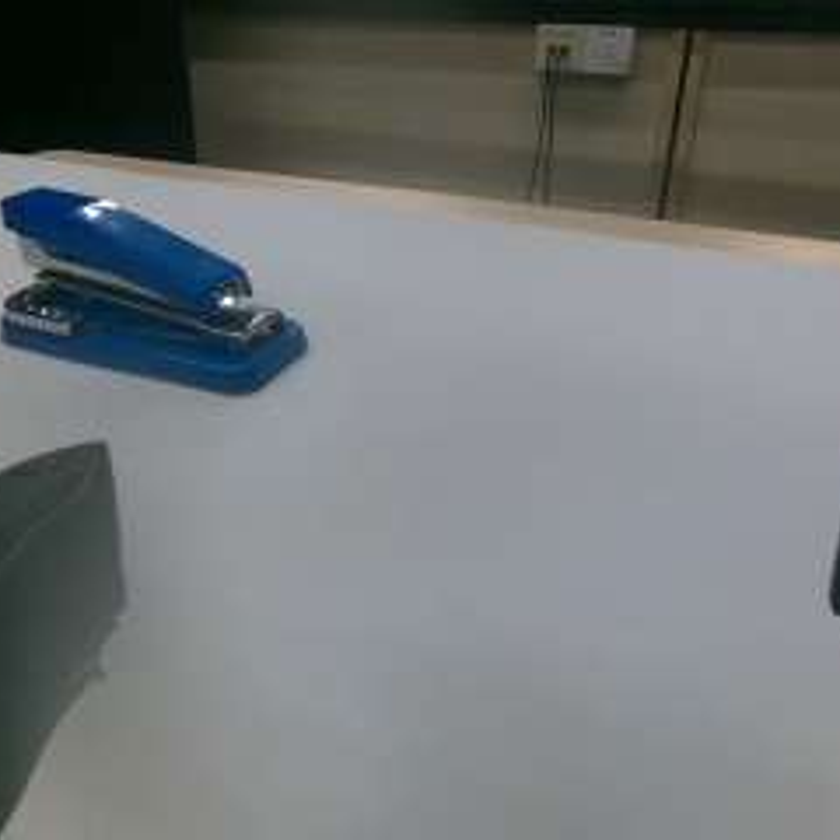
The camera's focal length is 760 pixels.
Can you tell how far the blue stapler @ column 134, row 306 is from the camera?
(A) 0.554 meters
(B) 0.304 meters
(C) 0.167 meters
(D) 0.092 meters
B
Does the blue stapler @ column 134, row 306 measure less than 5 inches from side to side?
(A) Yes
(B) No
A
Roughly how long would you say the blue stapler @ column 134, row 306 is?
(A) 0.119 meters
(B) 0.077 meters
A
